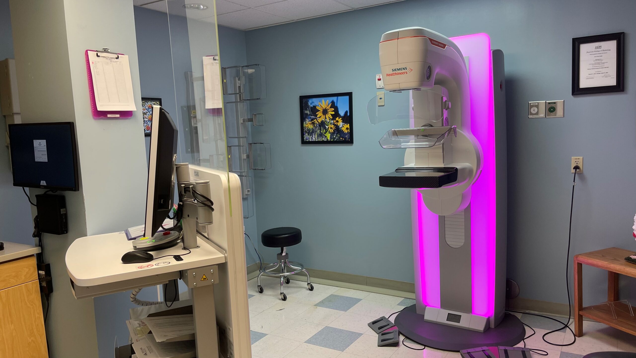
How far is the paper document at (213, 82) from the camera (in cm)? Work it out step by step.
Endpoints: (210, 55), (213, 108)
Real size ≈ 22.6 cm
Size in pixels = √((213 − 210)² + (108 − 55)²) = 53 px
Focal length ≈ 440 px
Depth = focal length × real size ÷ size in pixels = 440 × 22.6 ÷ 53 = 187.6 cm
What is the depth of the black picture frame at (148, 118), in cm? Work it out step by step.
Endpoints: (147, 97), (150, 136)
Real size ≈ 31.7 cm
Size in pixels = √((150 − 147)² + (136 − 97)²) = 39 px
Depth = focal length × real size ÷ size in pixels = 440 × 31.7 ÷ 39 = 357.6 cm
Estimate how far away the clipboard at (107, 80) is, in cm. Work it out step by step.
Endpoints: (107, 50), (114, 118)
Real size ≈ 36.1 cm
Size in pixels = √((114 − 107)² + (118 − 50)²) = 68 px
Depth = focal length × real size ÷ size in pixels = 440 × 36.1 ÷ 68 = 233.6 cm
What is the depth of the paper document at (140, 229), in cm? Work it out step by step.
Endpoints: (125, 235), (174, 220)
Real size ≈ 24.9 cm
Size in pixels = √((174 − 125)² + (235 − 220)²) = 51 px
Depth = focal length × real size ÷ size in pixels = 440 × 24.9 ÷ 51 = 214.8 cm
